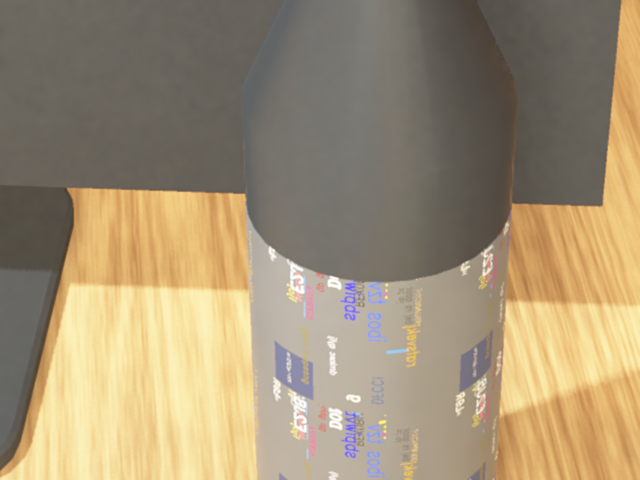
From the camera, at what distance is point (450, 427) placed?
0.642 meters

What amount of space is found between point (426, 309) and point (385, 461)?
5.8 centimetres

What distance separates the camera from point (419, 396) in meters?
0.628

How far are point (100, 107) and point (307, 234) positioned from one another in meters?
0.163

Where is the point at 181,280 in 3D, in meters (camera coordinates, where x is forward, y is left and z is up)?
(0.829, 0.052, -0.015)

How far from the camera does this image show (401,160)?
1.883ft

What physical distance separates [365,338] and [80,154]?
0.176 meters

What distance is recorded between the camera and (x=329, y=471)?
0.649 m

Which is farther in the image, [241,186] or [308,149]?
[241,186]

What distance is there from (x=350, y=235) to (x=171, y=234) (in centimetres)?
26.9

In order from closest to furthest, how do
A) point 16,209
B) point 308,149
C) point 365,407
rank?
point 308,149, point 365,407, point 16,209

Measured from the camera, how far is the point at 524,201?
2.455 feet

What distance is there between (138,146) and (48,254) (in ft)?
0.322

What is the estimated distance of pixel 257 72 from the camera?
594 millimetres

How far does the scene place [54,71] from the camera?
0.727 m

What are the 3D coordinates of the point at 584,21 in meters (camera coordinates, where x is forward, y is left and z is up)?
(0.700, -0.084, 0.070)

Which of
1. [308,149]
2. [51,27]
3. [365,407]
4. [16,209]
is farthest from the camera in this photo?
[16,209]

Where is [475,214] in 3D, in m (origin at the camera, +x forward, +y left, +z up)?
(0.596, -0.042, 0.007)

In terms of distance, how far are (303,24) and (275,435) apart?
143 millimetres

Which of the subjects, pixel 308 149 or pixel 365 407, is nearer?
pixel 308 149

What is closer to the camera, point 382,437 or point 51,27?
point 382,437

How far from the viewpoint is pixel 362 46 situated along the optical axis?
22.27 inches

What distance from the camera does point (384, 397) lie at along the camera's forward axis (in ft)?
2.053
